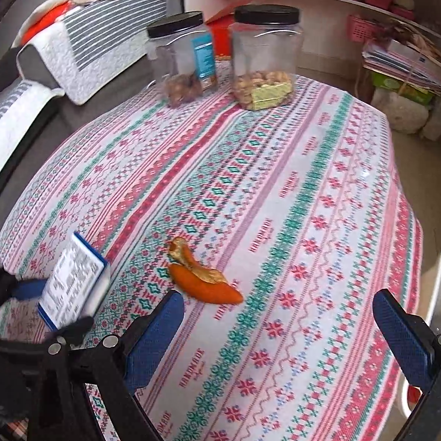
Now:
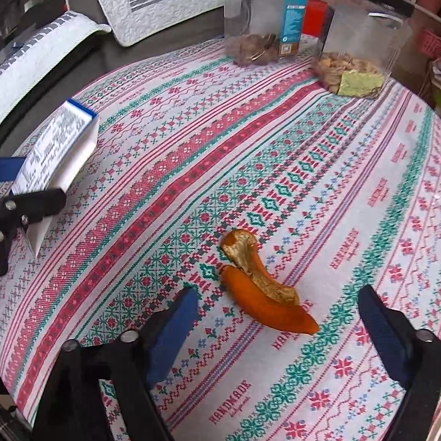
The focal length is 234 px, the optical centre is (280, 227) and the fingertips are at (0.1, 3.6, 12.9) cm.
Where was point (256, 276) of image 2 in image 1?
[195, 269]
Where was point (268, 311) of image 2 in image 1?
[206, 292]
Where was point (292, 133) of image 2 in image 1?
[214, 156]
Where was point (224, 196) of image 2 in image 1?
[167, 217]
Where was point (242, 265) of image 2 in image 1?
[184, 263]
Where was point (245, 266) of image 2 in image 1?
[186, 263]
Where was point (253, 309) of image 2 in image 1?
[195, 292]
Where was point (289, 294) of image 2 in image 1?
[218, 276]
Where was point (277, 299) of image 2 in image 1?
[212, 282]
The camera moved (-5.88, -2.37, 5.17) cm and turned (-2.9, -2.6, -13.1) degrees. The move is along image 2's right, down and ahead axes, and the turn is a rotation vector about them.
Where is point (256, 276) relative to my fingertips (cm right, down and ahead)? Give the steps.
Match in image 1: (195, 269)
Lens distortion: too large to triangulate
Depth by eye ≈ 14.4 cm
Right of the camera = (x - centre x) * depth / focal length = (256 - 280) * 14.4 / 234 = -1.5 cm
Down from the camera = (y - centre y) * depth / focal length = (276 - 227) * 14.4 / 234 = 3.0 cm
Offset = (right, down, depth) - fingertips = (-1.5, 3.0, 14.4) - (0.1, 3.6, 12.9) = (-1.6, -0.6, 1.5) cm
Between the fingers? no
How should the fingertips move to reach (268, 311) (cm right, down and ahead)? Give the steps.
Match in image 1: (206, 292)
Lens distortion: too large to triangulate
Depth by eye ≈ 13.6 cm
Right of the camera ≈ -0.7 cm
Down from the camera ≈ 5.1 cm
Offset = (right, down, depth) - fingertips = (-0.7, 5.1, 13.6) - (0.1, 3.6, 12.9) = (-0.8, 1.5, 0.7) cm
Between the fingers? maybe
